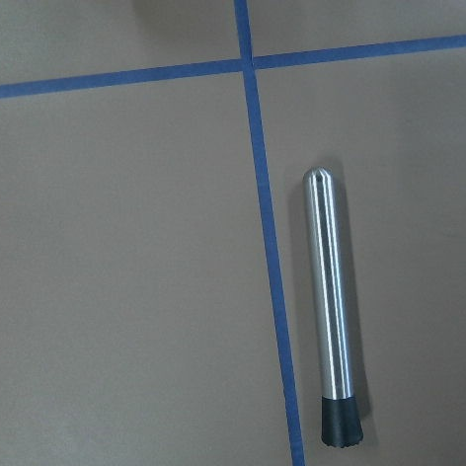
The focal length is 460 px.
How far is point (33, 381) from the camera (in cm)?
35.3
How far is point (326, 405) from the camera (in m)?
0.352
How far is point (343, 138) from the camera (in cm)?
36.1
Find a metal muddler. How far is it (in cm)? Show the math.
Location: (341, 420)
Opposite edges: (311, 169), (343, 447)
Apparent span = sqrt((343 - 311)**2 + (447 - 169)**2) = 280 px
Physical span ~ 21.1 cm
Depth = focal length * physical span / apparent span = 460 * 21.1 / 280 = 34.7 cm
